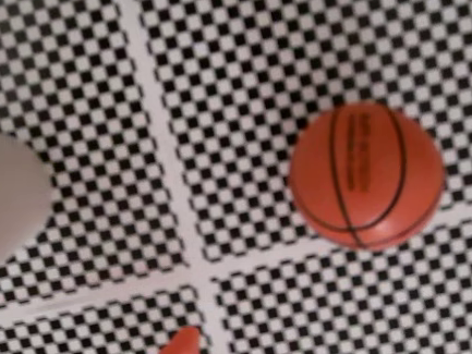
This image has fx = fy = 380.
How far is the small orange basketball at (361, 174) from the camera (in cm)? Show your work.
Actual size: about 5.6 cm
Opposite edges: (298, 143), (434, 211)
Size in the image = sqrt((434 - 298)^2 + (211 - 143)^2) = 152 px
Depth = focal length * actual size / size in the image = 380 * 5.6 / 152 = 14.0 cm
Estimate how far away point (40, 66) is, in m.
0.177
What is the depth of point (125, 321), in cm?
20.4
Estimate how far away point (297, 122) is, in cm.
18.3
